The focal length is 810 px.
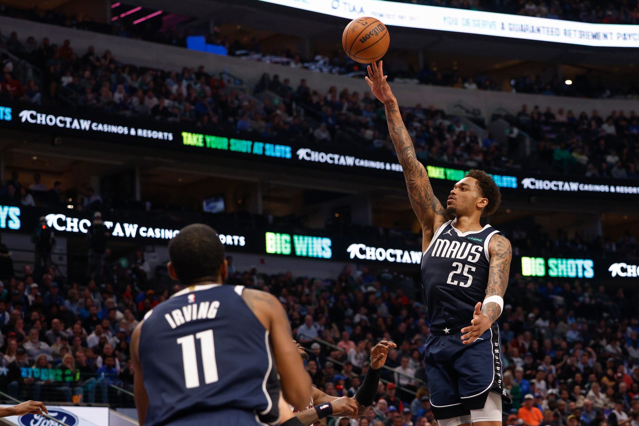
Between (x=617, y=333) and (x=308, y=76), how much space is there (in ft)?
49.2

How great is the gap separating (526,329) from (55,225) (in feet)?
42.6

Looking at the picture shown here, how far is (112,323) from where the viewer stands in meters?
15.0

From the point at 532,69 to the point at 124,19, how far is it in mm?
19153

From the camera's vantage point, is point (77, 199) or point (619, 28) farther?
point (619, 28)

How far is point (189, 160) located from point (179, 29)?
8822mm

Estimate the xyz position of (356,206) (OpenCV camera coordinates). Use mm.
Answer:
(1437, -268, 31312)

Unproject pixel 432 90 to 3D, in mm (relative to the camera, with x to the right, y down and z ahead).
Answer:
(4754, -5164, 33969)

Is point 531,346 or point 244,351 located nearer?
point 244,351

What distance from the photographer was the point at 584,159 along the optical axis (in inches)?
1250

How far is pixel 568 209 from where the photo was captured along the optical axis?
34.7 meters

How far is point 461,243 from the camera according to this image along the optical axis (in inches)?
205

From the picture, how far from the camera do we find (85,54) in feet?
80.0

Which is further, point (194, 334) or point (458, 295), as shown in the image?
point (458, 295)

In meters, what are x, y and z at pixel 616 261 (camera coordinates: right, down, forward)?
(10.84, 1.76, 29.52)

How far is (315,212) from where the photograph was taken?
104ft

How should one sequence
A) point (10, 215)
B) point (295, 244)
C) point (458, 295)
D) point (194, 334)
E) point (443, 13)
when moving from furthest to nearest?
1. point (443, 13)
2. point (295, 244)
3. point (10, 215)
4. point (458, 295)
5. point (194, 334)

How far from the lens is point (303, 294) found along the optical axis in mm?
20531

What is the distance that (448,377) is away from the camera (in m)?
5.00

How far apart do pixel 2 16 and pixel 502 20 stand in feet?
65.5

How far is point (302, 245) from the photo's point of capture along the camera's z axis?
25219mm

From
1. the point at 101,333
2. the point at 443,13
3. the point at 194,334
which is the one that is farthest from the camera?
the point at 443,13

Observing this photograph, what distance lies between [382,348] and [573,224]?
33067 mm
